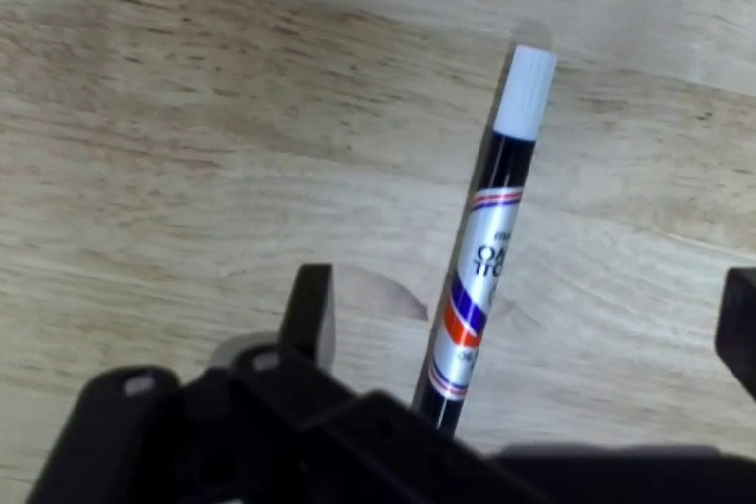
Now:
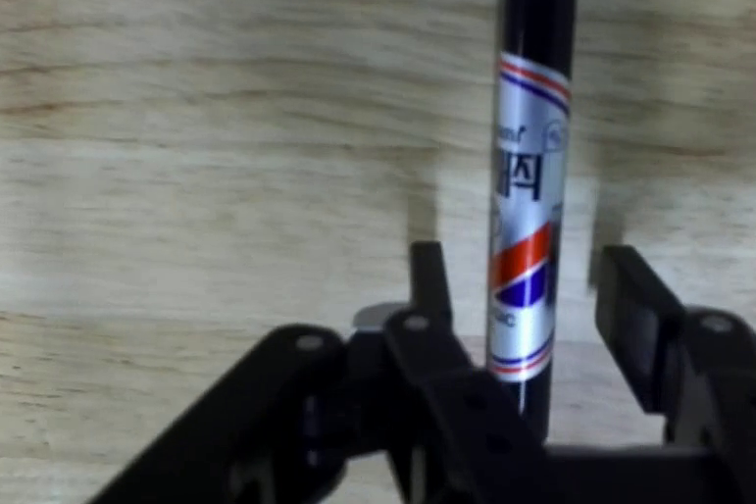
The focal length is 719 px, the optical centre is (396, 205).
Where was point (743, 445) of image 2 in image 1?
on the gripper
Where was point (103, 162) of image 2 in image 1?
out of view
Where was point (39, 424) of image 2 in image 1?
[351, 127]
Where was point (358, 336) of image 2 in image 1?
on the gripper
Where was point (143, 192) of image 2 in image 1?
out of view
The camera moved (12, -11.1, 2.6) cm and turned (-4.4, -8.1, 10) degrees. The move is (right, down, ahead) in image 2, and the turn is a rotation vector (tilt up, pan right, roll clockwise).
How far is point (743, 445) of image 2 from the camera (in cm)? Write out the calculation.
In image 1: it moves with the camera, so can't triangulate
Depth by eye ~ 8.8 cm
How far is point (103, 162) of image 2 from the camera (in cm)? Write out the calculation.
In image 1: out of view, so can't triangulate
Depth by eye ~ 18.3 cm
